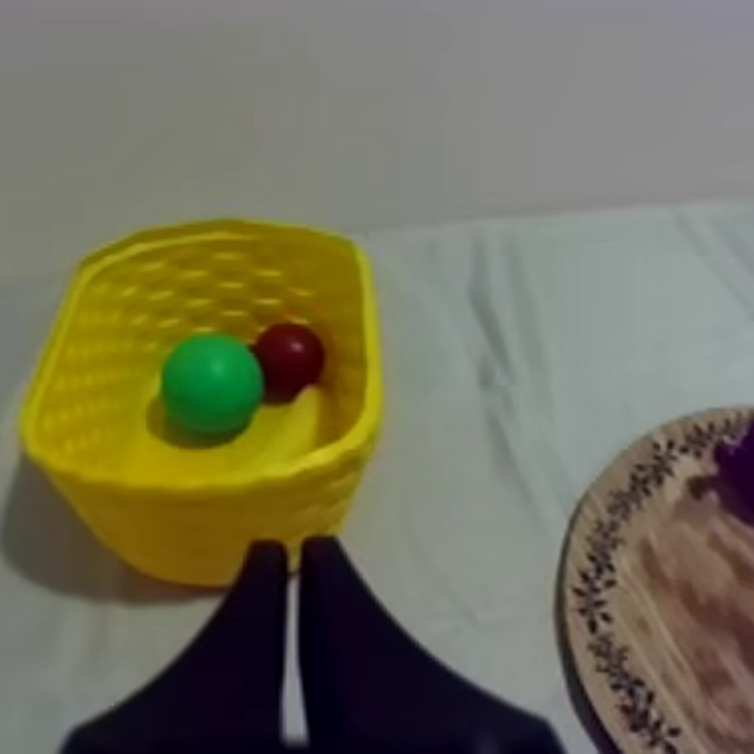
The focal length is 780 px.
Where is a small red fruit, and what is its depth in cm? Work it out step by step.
Position in the image: (289, 357)
Edge pixels: (281, 324), (300, 392)
Size in pixels = √((300 - 281)² + (392 - 324)²) = 71 px
Physical size ≈ 4.8 cm
Distance from the camera = focal length · physical size / size in pixels = 780 · 4.8 / 71 = 52.7 cm
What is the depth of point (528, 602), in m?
0.402
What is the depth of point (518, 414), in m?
0.508
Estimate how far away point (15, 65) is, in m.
0.587
